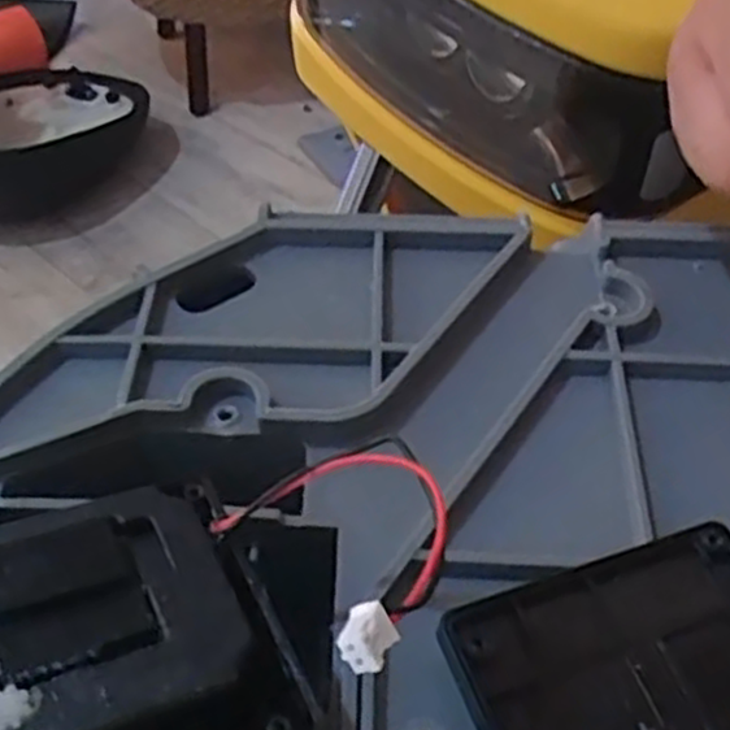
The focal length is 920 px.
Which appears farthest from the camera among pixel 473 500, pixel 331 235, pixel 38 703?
pixel 331 235

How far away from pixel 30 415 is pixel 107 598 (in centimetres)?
6.6

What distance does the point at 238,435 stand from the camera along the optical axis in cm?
18.3

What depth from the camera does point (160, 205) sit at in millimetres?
1447

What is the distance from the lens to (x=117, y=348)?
0.637ft

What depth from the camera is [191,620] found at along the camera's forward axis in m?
0.13

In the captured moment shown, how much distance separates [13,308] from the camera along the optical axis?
125.6cm

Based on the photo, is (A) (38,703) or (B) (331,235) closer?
(A) (38,703)

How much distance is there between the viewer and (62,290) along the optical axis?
1285 millimetres

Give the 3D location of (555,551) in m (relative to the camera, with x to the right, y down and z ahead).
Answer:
(0.034, 0.034, 0.162)

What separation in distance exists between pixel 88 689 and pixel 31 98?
149.4 cm

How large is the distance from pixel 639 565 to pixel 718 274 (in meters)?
0.09

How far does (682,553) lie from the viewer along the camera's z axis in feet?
0.51

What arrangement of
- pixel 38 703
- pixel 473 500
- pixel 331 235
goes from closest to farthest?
pixel 38 703 < pixel 473 500 < pixel 331 235

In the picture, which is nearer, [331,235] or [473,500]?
[473,500]

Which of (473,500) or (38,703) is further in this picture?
(473,500)

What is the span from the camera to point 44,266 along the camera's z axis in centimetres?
132.3

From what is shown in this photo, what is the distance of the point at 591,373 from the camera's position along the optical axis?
0.641ft

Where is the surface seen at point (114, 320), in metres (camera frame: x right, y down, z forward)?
(-0.054, -0.009, 0.202)

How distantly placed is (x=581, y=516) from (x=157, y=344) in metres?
0.09

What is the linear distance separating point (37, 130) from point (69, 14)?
1.421 ft

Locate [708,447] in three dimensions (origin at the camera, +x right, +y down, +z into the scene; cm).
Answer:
(7.0, 1.7, 18.8)

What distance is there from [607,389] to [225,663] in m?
0.10
